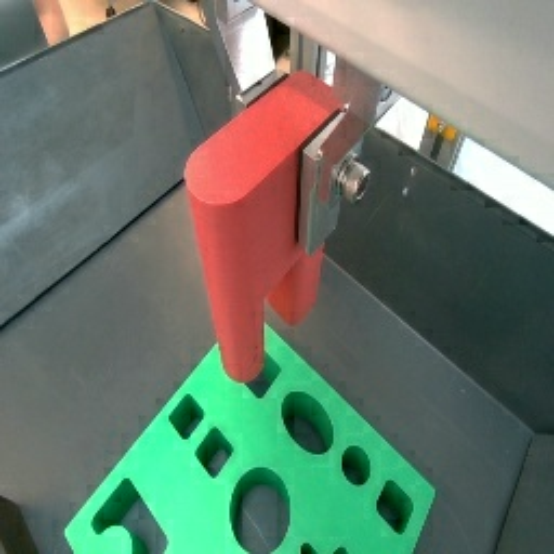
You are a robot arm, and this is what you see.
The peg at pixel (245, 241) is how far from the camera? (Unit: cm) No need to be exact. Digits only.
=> 11
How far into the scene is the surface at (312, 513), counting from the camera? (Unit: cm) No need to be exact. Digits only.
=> 29
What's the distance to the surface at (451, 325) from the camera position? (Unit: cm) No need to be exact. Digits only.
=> 40
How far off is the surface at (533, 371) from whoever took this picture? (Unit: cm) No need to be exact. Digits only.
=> 35
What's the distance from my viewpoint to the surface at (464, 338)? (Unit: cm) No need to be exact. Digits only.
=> 39
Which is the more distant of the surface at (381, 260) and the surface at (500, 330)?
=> surface at (381, 260)
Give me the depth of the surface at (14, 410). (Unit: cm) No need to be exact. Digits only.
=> 38
